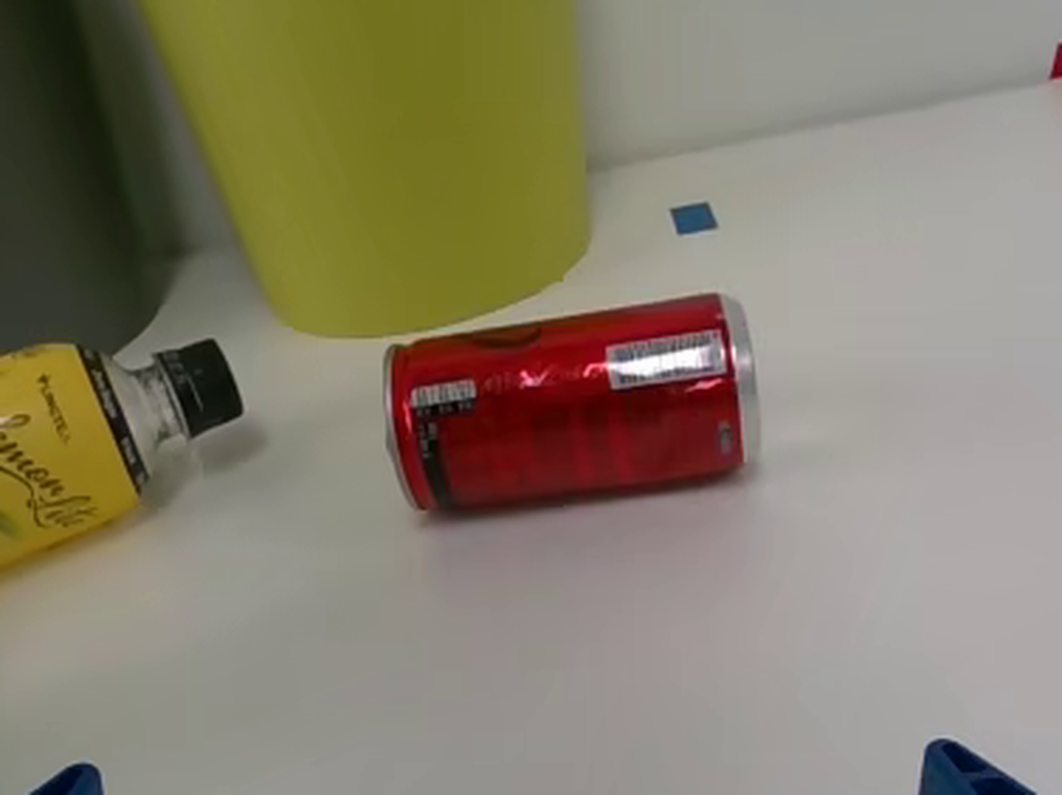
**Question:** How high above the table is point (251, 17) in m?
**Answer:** 0.136m.

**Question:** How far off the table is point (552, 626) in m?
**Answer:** 0.000m.

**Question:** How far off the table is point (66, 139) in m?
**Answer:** 0.097m.

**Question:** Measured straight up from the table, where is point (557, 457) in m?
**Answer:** 0.024m.

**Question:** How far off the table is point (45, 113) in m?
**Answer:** 0.110m.

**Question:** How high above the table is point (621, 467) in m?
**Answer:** 0.017m.

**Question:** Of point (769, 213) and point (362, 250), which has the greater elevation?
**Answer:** Point (362, 250).

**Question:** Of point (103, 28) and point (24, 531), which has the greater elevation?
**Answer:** Point (103, 28).

